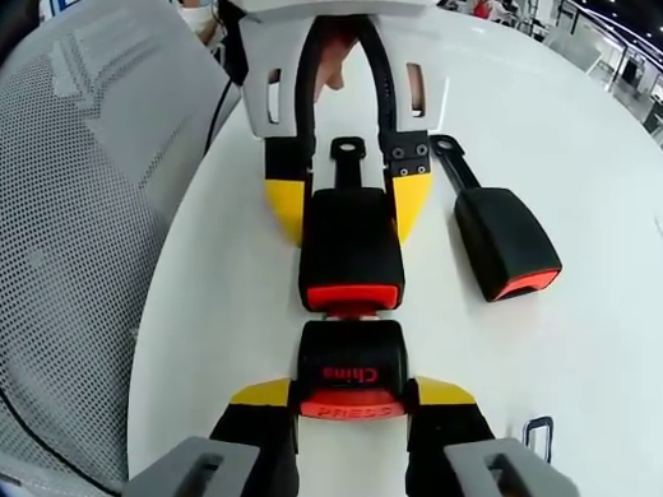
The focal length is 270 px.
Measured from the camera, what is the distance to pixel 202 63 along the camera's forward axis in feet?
0.81

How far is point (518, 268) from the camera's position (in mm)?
128

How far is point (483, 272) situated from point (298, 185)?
0.393 ft

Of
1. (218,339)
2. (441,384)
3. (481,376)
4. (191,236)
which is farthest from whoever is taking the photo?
(191,236)

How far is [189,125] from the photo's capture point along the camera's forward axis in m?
0.25

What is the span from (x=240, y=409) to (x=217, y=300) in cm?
10.0

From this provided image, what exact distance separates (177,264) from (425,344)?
7.09 inches

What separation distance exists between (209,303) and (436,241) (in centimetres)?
15.9

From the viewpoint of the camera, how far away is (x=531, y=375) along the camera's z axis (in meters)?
0.12

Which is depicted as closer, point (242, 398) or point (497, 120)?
point (242, 398)

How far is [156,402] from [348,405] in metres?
0.13

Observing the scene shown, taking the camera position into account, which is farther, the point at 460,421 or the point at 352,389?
the point at 352,389

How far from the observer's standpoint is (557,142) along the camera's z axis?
250 mm

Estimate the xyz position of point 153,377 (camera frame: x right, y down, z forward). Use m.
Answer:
(-0.118, 0.082, 0.135)

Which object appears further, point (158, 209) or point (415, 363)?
point (158, 209)

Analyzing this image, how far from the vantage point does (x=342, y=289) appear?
13.0cm

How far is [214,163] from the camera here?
24.4 cm

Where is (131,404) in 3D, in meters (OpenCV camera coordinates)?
(-0.138, 0.102, 0.123)

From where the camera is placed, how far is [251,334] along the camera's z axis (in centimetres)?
15.0

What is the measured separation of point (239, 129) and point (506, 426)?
0.36 metres

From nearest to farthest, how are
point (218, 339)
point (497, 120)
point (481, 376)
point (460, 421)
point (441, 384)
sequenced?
point (460, 421)
point (441, 384)
point (481, 376)
point (218, 339)
point (497, 120)

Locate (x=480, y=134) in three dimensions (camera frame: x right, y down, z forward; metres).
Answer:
(0.162, -0.130, 0.249)

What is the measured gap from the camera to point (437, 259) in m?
0.17
